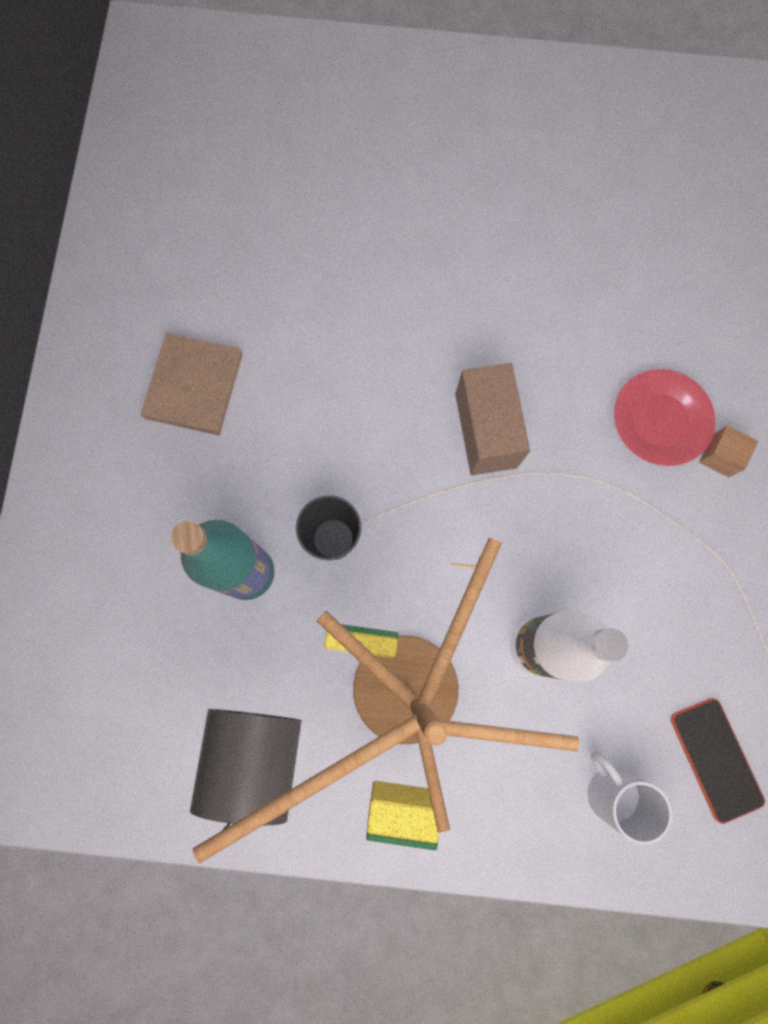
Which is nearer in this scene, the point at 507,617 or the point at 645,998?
the point at 507,617

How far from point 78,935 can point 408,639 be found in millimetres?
1401

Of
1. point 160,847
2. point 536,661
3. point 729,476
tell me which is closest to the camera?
point 536,661

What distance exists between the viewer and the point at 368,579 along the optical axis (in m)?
0.946

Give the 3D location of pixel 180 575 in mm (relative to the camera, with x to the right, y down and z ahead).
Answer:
(-276, 86, 945)

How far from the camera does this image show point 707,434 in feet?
3.193

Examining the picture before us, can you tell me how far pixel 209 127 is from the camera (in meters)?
1.081

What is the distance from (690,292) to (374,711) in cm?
75.8

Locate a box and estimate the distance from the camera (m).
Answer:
(491,419), 0.898 m

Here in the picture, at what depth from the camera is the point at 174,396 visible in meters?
0.972

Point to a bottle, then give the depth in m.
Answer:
(566, 646), 0.709 m

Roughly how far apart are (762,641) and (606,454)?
1.058 ft

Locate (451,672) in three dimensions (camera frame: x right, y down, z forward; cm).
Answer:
(8.8, 20.9, 90.9)

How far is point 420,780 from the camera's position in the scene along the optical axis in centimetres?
89.6

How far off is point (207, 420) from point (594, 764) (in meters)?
0.681

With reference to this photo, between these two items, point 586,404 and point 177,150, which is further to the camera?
point 177,150

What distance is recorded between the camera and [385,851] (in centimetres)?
87.9

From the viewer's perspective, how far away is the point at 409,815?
24.59 inches

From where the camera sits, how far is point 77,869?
1727 millimetres
